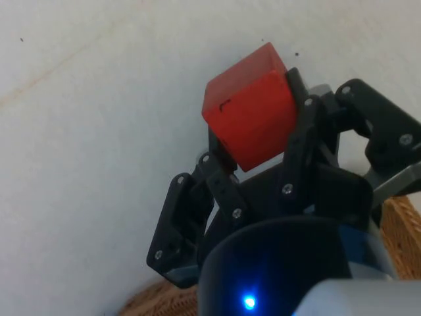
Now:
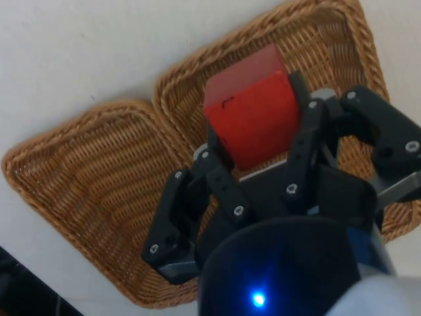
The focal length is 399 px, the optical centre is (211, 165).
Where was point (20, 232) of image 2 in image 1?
out of view
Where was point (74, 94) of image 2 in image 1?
[141, 269]
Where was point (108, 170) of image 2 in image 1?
out of view
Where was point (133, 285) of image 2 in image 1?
out of view
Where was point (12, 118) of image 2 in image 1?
[86, 294]
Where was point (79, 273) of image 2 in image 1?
out of view
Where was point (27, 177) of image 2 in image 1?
out of view
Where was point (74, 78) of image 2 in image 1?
[140, 256]
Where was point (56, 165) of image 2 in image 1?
out of view
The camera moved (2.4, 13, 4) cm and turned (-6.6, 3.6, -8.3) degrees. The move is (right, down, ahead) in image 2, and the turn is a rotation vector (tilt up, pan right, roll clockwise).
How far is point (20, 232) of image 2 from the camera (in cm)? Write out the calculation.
Same point in image 1: out of view, so can't triangulate
Depth ≈ 58.7 cm
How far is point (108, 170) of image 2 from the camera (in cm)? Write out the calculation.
Same point in image 1: out of view, so can't triangulate
Depth ≈ 49.2 cm
